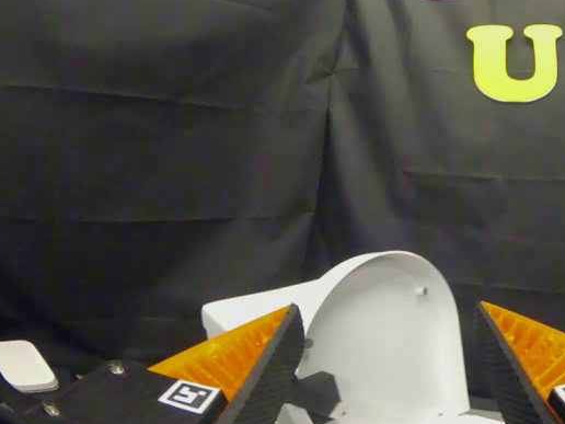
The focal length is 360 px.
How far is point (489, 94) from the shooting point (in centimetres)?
90.1

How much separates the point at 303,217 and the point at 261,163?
25.5 cm

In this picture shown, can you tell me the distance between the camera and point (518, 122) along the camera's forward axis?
2.762 ft

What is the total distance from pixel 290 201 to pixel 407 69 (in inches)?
25.76

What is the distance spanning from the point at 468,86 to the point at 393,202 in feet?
1.650

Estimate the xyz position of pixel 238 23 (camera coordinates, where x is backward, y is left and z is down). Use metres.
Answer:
(-1.047, 0.194, -0.696)

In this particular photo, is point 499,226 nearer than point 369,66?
Yes

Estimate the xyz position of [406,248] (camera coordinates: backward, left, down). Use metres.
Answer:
(-1.099, -0.390, 0.140)

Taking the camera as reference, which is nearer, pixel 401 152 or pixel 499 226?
pixel 499 226

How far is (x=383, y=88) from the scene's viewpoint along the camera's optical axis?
1111 millimetres

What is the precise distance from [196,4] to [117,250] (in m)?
0.878

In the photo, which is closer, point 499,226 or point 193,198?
point 499,226

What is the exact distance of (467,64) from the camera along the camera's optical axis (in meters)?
0.950

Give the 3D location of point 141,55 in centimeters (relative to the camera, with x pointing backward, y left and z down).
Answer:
(-91.2, 45.2, -48.5)

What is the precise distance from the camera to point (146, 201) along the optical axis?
0.992m

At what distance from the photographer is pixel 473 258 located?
945mm

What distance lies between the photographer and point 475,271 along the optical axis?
941 mm

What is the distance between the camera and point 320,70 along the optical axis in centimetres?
121.6

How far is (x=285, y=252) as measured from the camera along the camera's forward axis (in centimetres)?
119.5

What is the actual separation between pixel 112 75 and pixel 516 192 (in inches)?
48.02

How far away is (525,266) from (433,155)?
0.490 metres
